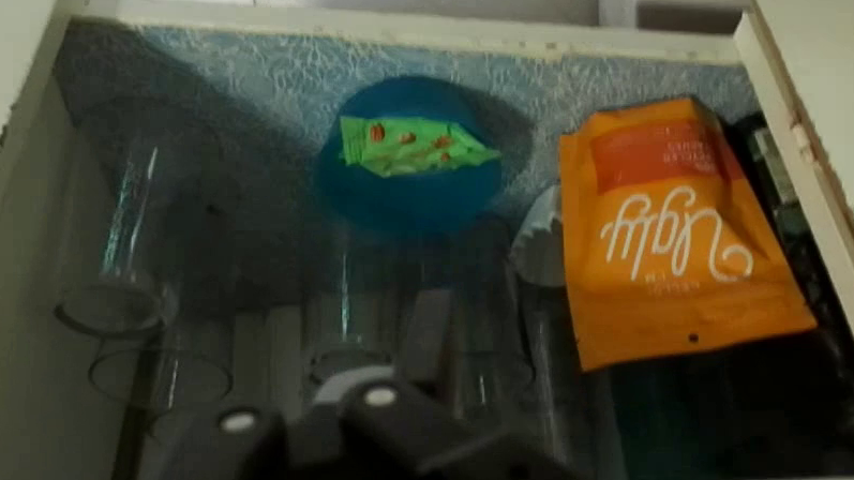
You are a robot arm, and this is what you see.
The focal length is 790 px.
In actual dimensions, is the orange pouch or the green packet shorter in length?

the green packet

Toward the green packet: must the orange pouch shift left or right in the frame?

left

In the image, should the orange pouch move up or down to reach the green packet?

up

